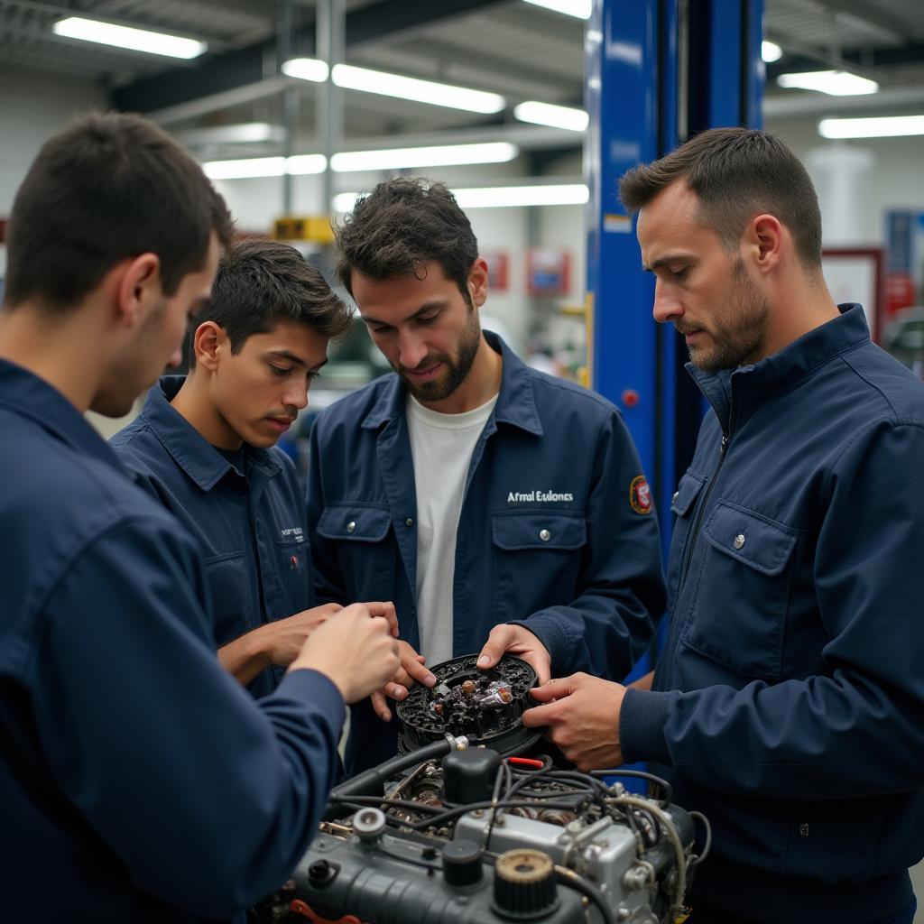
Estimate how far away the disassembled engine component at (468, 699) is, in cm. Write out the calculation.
Opposite edges: (395, 705), (534, 705)
Actual size ~ 19.5 cm
Apparent size = 534 - 395 = 139 px
Focal length ~ 950 px
Distance = focal length * actual size / apparent size = 950 * 19.5 / 139 = 133.3 cm
